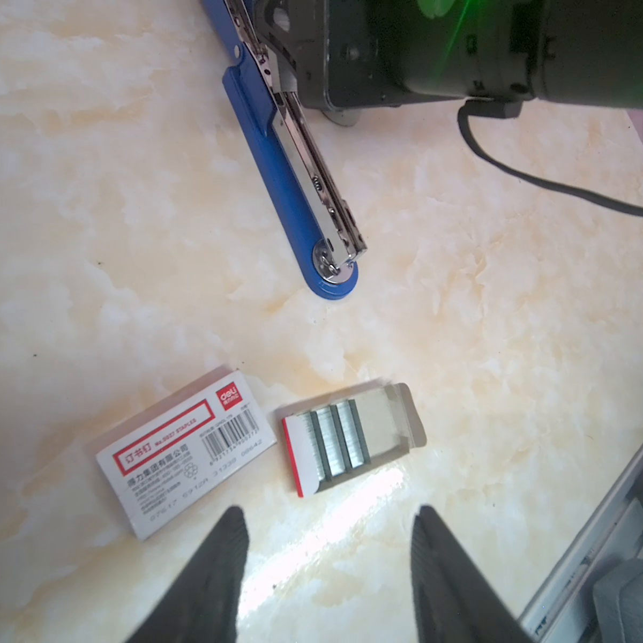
**If the camera wanted to lean toward the white box at (184, 446), which way would it lean, left or right?**
left

**Dragging the white box at (184, 446) to the left in the image: away from the centre or toward the centre?**
away from the centre

